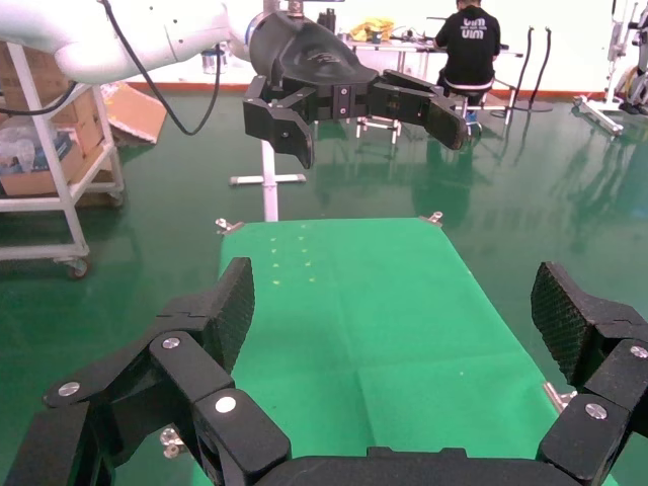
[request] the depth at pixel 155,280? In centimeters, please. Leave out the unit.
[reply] 206
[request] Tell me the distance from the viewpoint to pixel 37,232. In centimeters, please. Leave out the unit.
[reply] 230
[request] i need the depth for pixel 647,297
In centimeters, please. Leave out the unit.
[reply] 195
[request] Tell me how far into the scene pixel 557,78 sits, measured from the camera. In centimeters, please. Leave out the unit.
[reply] 433
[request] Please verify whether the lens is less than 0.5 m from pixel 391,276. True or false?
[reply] False.
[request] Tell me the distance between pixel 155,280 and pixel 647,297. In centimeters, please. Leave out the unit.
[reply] 230
